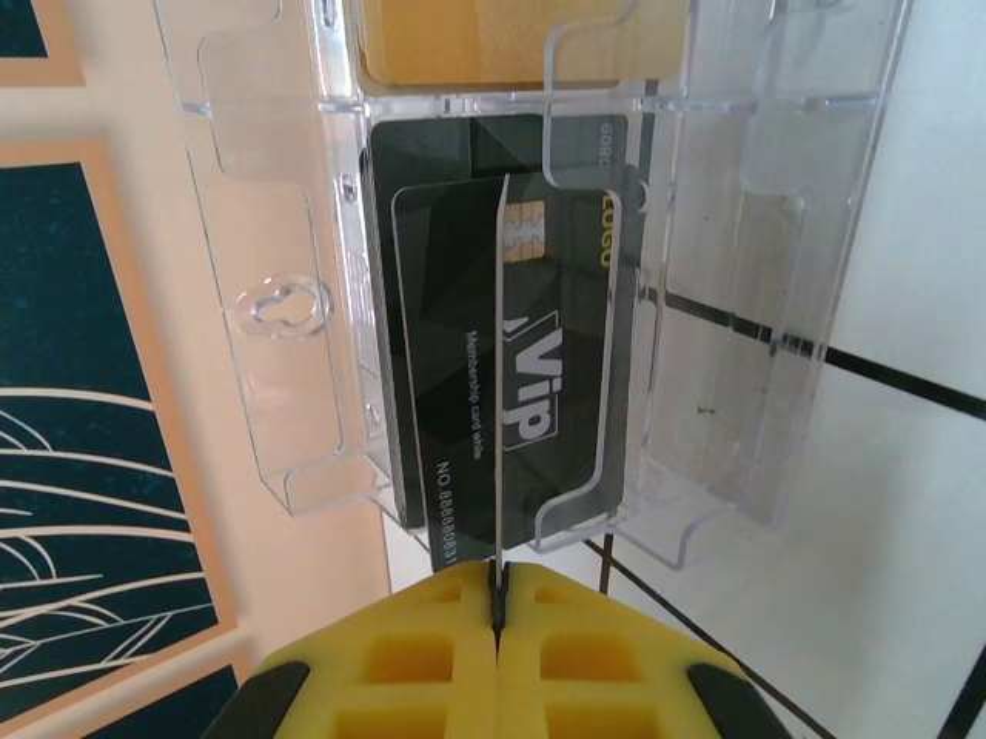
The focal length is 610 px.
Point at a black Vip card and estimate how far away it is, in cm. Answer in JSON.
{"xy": [560, 234], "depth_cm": 11.9}
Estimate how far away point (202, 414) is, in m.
0.354
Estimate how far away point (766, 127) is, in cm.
12.5
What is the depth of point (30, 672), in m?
0.356
